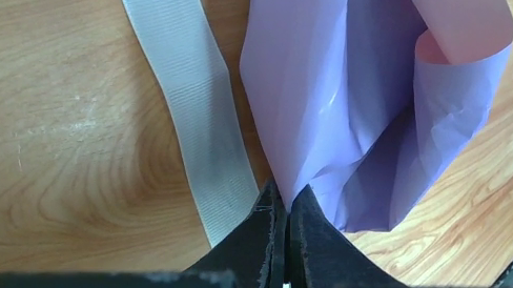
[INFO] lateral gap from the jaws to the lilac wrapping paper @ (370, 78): 0.030 meters to the right.
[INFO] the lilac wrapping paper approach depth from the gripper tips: 0.038 meters.
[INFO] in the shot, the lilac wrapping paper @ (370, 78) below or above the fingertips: Above.
